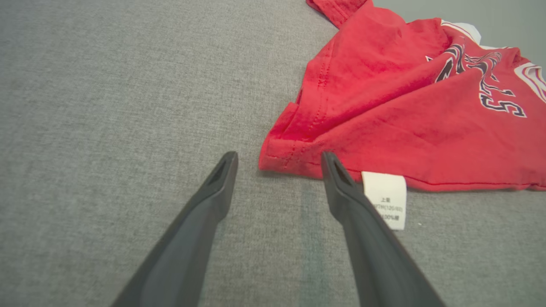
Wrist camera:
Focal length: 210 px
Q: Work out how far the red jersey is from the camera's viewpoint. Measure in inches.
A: 6.0 in
